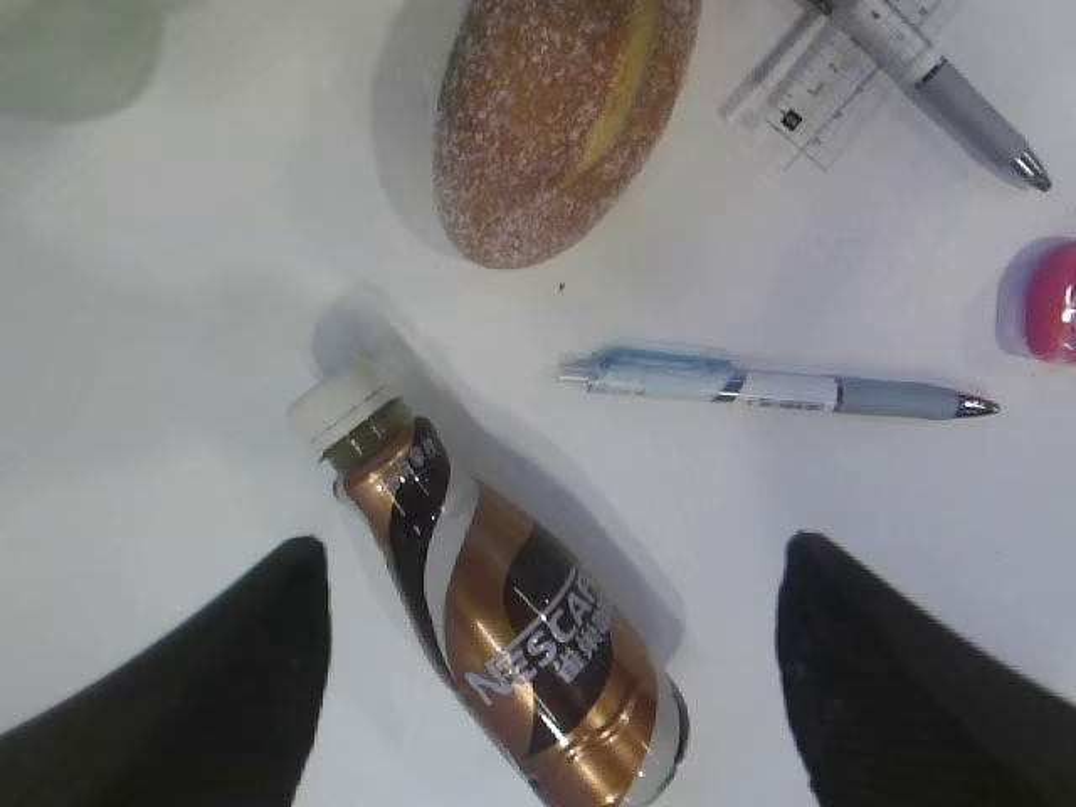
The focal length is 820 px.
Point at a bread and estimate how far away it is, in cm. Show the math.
Location: (559, 93)
Endpoints: (437, 133), (659, 133)
Span in the image = 659 − 437 = 222 px
Physical span ≈ 6.1 cm
Distance = focal length × physical span ÷ span in the image = 820 × 6.1 ÷ 222 = 22.5 cm
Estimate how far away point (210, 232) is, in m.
0.282
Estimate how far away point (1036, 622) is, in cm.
30.3
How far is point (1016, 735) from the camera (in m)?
0.071
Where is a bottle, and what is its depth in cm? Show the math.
Location: (516, 629)
Endpoints: (422, 644), (553, 536)
Span in the image = √((553 − 422)² + (644 − 536)²) = 170 px
Physical span ≈ 5.2 cm
Distance = focal length × physical span ÷ span in the image = 820 × 5.2 ÷ 170 = 25.1 cm
